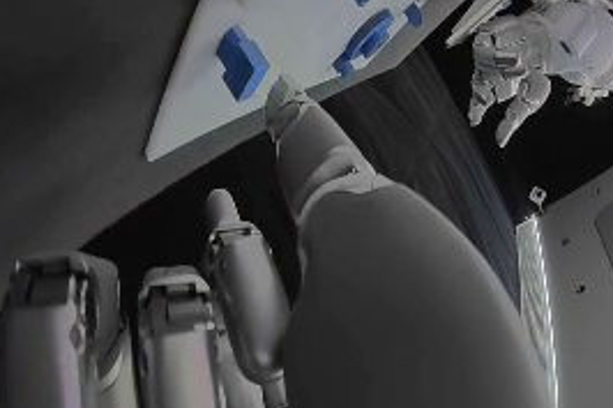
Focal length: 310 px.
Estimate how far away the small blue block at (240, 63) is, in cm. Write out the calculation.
True size ~ 2.0 cm
Endpoints: (224, 73), (260, 51)
Size in pixels = sqrt((260 - 224)**2 + (73 - 51)**2) = 42 px
Distance = focal length * true size / size in pixels = 310 * 2.0 / 42 = 14.8 cm
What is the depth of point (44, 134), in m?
0.10
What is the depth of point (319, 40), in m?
0.24
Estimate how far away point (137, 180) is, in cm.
20.8
